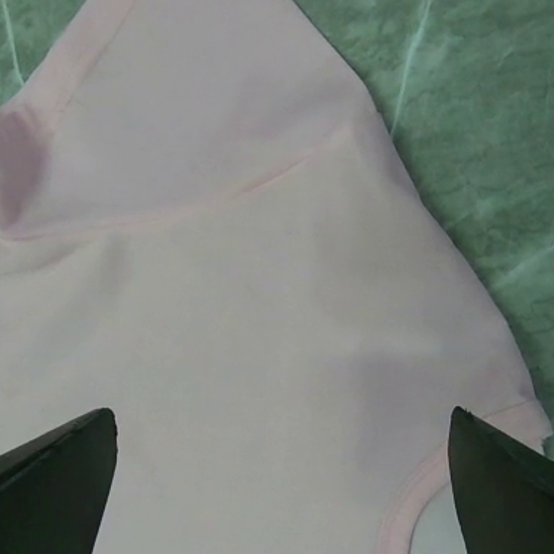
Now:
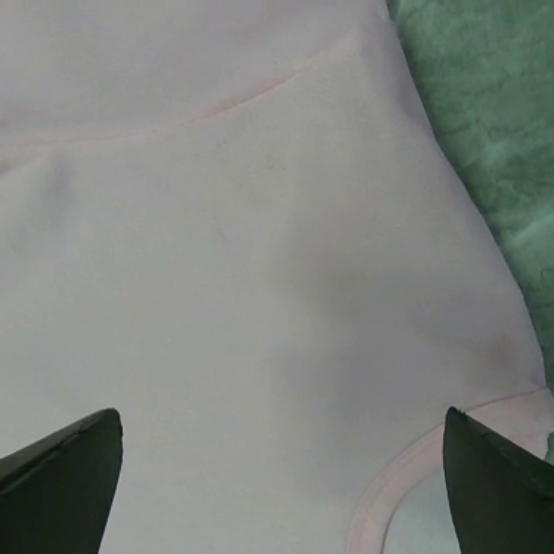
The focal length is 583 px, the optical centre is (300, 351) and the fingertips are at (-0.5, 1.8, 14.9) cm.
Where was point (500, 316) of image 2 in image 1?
[491, 343]
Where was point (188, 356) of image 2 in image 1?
[228, 393]
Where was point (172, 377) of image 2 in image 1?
[214, 412]
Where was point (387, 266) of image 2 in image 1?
[395, 306]
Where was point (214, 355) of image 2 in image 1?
[251, 391]
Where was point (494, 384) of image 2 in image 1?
[489, 399]
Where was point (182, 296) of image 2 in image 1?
[221, 343]
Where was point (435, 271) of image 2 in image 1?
[437, 307]
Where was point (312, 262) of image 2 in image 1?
[330, 307]
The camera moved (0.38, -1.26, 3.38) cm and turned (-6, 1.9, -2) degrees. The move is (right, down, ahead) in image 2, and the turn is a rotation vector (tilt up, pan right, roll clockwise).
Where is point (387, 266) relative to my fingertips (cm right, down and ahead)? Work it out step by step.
Match in image 1: (395, 306)
Lens distortion: small
With the camera's turn undone = (395, 306) rotated by (6, -1.9, 2) degrees = (379, 247)
Shift in y = 247 − 266 = -19 px
Pixels from centre = 247 − 351 = -104 px
Depth = (focal length × move down − pixels from centre × move ahead) ÷ shift = (583 × (-1.26) − (-104) × 3.38) ÷ (-19) = (-734.58 − (-351.52)) ÷ (-19) = -383.06 ÷ (-19) = 20.2 cm
Right of the camera = (x − centre x) × depth ÷ focal length = (387 − 300) × 20.2 ÷ 583 = 3.0 cm
Down from the camera = (y − centre y) × depth ÷ focal length = (266 − 351) × 20.2 ÷ 583 = -2.9 cm
Offset = (right, down, depth) − fingertips = (3.0, -2.9, 20.2) − (-0.5, 1.8, 14.9) = (3.5, -4.7, 5.3) cm
Between the fingers? no
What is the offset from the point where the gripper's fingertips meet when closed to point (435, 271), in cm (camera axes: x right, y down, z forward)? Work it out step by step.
Match in image 1: (437, 307)
Lens distortion: small
With the camera's turn undone = (437, 307) rotated by (6, -1.9, 2) degrees = (421, 250)
Shift in y = 250 − 271 = -21 px
Pixels from centre = 250 − 351 = -101 px
Depth = (focal length × move down − pixels from centre × move ahead) ÷ shift = (583 × (-1.26) − (-101) × 3.38) ÷ (-21) = (-734.58 − (-341.38)) ÷ (-21) = -393.2 ÷ (-21) = 18.7 cm
Right of the camera = (x − centre x) × depth ÷ focal length = (435 − 300) × 18.7 ÷ 583 = 4.3 cm
Down from the camera = (y − centre y) × depth ÷ focal length = (271 − 351) × 18.7 ÷ 583 = -2.6 cm
Offset = (right, down, depth) − fingertips = (4.3, -2.6, 18.7) − (-0.5, 1.8, 14.9) = (4.8, -4.4, 3.8) cm
Between the fingers? no
